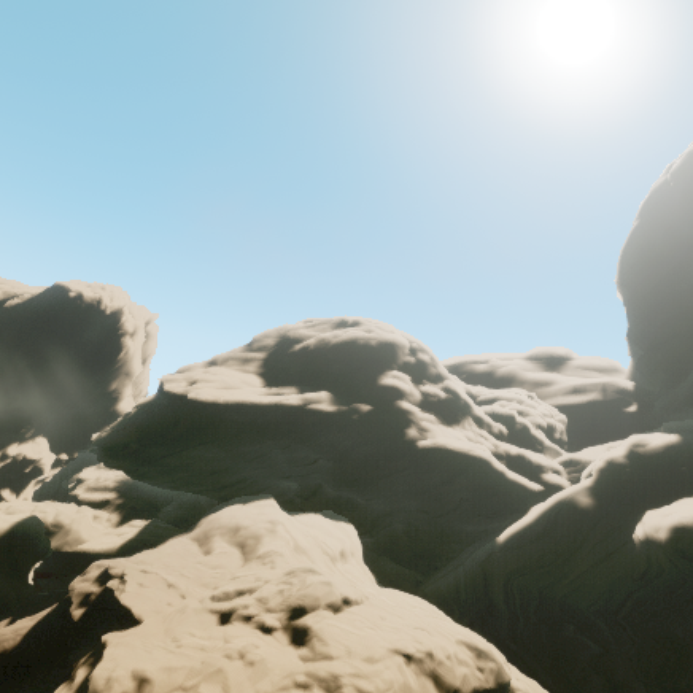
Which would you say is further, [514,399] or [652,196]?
[652,196]

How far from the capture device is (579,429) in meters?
64.9

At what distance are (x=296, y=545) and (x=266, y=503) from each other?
376 centimetres

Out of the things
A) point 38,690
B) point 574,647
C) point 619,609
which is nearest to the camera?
point 38,690

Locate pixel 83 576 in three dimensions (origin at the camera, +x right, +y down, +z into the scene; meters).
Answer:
(-10.43, 9.11, 18.87)

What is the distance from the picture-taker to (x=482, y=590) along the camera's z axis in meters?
34.1

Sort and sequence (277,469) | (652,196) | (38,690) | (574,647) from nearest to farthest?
(38,690)
(574,647)
(277,469)
(652,196)

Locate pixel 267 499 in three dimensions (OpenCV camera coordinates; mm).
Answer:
(-4314, 8231, 26653)

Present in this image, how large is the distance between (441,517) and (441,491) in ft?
8.97

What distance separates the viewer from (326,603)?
1737 centimetres

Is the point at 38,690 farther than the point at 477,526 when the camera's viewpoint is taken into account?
No

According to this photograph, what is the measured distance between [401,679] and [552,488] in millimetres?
32446

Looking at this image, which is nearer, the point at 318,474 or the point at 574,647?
the point at 574,647

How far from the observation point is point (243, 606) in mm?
17141

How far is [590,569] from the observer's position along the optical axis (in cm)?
3020

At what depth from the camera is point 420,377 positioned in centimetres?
4544

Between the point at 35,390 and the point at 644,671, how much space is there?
192 feet

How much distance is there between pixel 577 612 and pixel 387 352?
2163 cm

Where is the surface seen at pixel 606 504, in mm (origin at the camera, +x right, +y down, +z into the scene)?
(15790, 9873, 33415)

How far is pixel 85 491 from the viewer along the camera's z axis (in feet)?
173

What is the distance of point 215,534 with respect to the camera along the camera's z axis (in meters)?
22.7

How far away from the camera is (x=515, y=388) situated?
6977 cm

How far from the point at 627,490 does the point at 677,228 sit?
3992 centimetres
